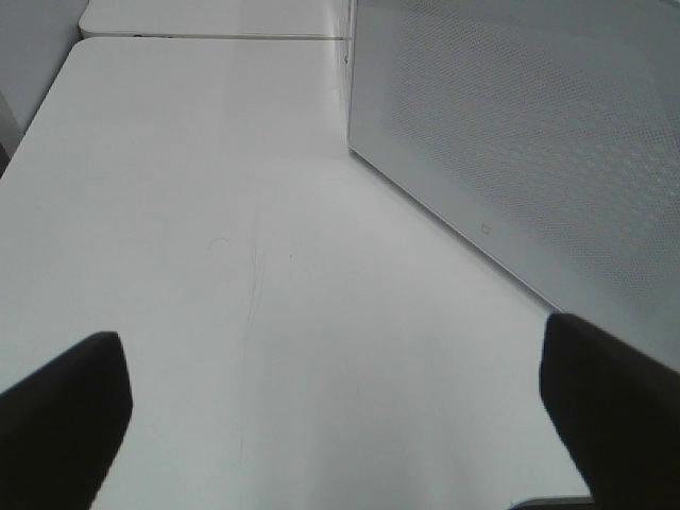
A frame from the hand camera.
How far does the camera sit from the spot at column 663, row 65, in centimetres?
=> 27.7 centimetres.
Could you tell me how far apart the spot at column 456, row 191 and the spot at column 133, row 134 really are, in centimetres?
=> 34.8 centimetres.
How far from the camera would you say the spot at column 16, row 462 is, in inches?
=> 3.2 inches.
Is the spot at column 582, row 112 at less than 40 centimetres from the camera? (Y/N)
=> Y.
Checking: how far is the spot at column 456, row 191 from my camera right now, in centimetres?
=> 45.3 centimetres.
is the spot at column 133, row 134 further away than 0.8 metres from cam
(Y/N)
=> N.
